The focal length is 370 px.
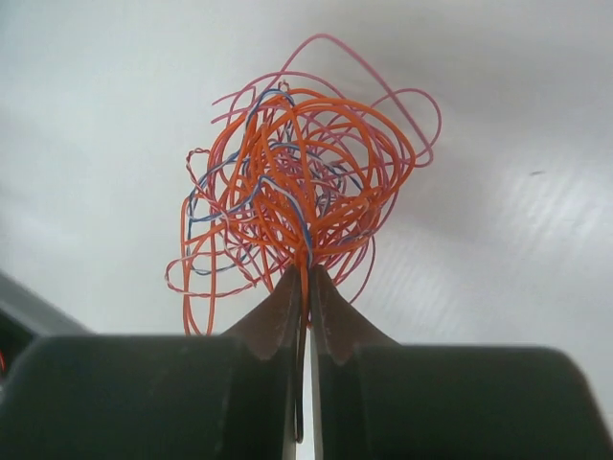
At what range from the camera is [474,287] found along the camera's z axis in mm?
215

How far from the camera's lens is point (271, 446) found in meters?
0.063

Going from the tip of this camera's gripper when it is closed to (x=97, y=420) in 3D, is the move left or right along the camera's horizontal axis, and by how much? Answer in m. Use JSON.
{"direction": "left", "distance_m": 0.016}

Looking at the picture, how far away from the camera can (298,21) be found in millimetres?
223

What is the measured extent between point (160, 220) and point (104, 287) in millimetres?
95

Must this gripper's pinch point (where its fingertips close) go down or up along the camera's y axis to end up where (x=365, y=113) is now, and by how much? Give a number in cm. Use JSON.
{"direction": "up", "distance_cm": 8.2}

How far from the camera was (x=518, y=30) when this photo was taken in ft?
0.609

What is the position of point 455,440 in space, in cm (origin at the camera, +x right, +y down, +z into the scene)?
(1.1, 1.7, 2.9)

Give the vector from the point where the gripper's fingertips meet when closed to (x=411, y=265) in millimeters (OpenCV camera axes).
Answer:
(62, 4, 76)

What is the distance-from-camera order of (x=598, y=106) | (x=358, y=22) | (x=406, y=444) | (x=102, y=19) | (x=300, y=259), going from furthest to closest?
(x=102, y=19) → (x=358, y=22) → (x=598, y=106) → (x=300, y=259) → (x=406, y=444)

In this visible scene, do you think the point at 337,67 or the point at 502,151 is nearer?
the point at 502,151

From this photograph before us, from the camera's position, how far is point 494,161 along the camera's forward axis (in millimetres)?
200

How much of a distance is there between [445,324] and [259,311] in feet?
0.532

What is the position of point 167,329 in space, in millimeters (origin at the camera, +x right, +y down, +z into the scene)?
(-119, 82, 310)

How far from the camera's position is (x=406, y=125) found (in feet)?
0.695

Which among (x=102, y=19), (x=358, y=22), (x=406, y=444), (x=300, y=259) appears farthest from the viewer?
(x=102, y=19)

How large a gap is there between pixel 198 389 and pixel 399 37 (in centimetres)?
21.8

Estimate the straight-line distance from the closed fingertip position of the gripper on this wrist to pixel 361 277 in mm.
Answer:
96

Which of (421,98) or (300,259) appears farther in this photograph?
(421,98)

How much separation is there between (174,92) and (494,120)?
20.7 cm

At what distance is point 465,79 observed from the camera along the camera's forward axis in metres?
0.198

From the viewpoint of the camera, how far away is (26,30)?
0.302m

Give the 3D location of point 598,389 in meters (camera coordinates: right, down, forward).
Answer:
(0.157, 0.087, 0.203)

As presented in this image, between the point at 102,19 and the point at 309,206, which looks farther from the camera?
the point at 102,19

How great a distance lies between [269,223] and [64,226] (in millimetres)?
269

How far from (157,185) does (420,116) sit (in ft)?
0.639

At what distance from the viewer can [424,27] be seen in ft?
0.656
